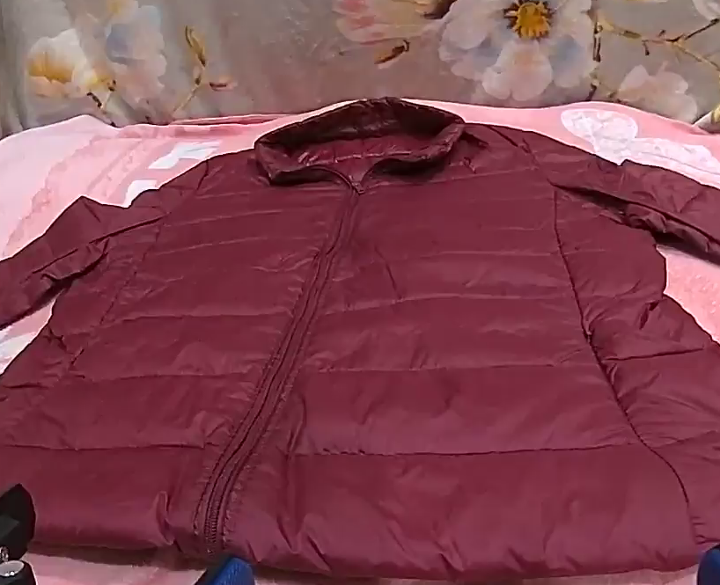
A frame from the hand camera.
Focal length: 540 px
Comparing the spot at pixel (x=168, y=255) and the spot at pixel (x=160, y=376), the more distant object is the spot at pixel (x=168, y=255).
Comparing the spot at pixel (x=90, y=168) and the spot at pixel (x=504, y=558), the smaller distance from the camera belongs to the spot at pixel (x=504, y=558).
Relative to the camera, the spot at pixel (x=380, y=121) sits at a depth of 639 millimetres.
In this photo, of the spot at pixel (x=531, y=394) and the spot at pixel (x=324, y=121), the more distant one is the spot at pixel (x=324, y=121).
